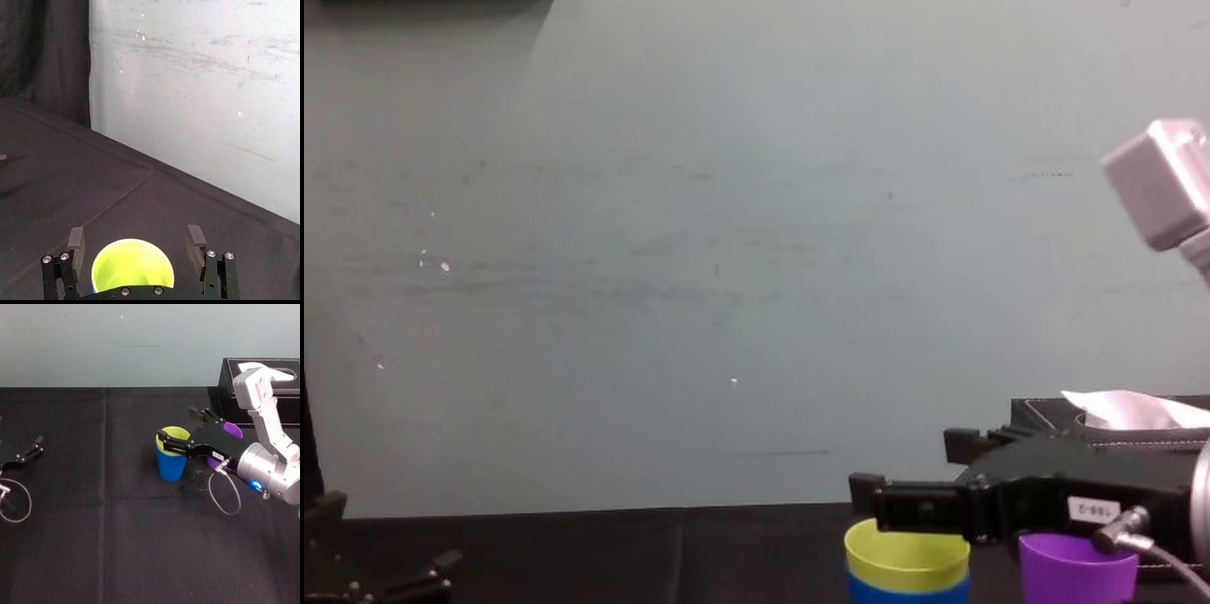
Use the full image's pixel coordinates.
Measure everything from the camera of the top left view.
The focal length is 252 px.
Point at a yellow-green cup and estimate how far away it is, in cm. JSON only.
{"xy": [132, 270], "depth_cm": 23.3}
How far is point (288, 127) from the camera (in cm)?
55.1
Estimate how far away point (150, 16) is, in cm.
68.2
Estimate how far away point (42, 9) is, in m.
0.723
